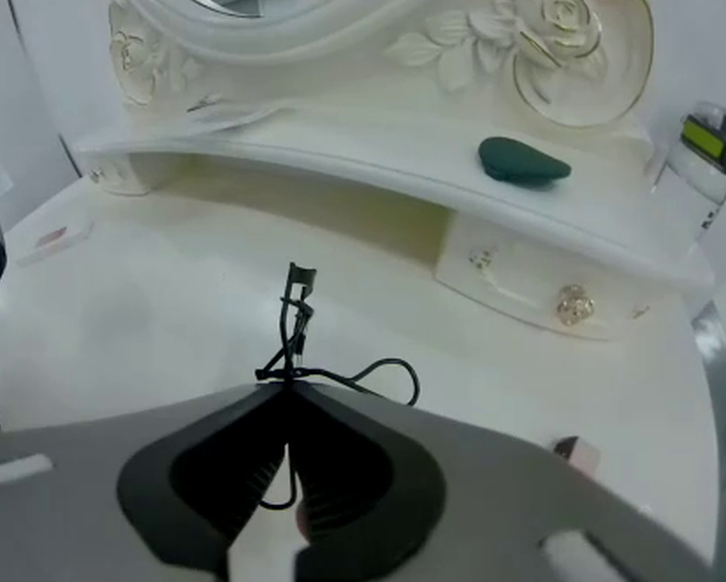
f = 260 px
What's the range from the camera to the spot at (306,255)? 22.4 cm
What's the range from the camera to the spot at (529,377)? 16.9 cm
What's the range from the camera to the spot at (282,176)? 30.7 cm
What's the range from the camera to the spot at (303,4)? 15.0 cm
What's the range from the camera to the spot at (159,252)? 21.3 cm
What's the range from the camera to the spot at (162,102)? 26.0 cm
